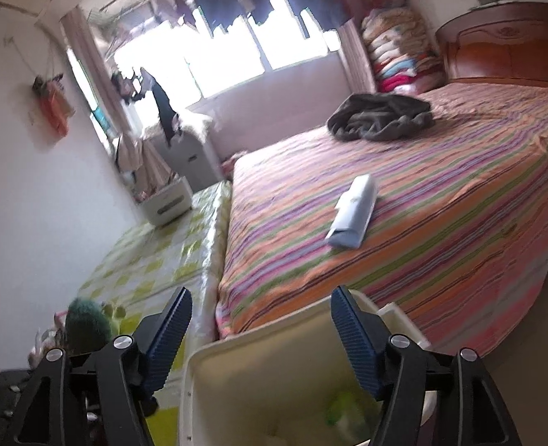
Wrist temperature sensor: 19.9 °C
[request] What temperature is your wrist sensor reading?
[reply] 19.9 °C
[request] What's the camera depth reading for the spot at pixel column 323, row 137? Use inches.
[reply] 43 in
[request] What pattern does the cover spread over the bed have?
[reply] It has multicoloured stripes.
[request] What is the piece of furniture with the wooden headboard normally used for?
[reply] It is a bed, which is normally used for sleeping and resting.
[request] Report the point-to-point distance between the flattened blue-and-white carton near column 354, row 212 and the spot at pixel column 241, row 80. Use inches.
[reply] 104 in
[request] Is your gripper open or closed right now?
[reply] It is open, with a wide gap between its two dark fingers.
